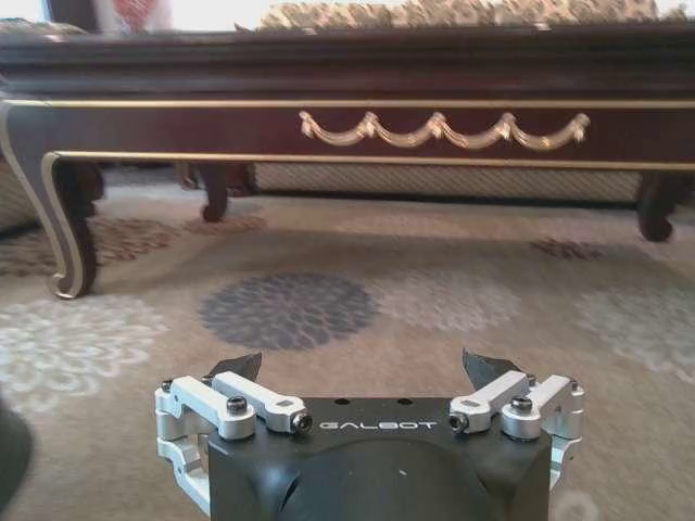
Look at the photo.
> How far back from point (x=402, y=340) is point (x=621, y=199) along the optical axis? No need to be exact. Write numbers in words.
ninety-seven centimetres
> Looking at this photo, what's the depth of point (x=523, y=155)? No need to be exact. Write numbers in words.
sixty-nine centimetres
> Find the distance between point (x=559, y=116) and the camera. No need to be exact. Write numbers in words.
sixty-five centimetres
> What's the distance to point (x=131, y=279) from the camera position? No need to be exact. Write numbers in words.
one hundred three centimetres
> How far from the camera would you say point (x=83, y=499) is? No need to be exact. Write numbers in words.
forty-five centimetres
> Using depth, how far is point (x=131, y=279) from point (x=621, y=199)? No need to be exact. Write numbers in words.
one hundred eighty-three centimetres
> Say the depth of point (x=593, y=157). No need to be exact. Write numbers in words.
sixty-seven centimetres
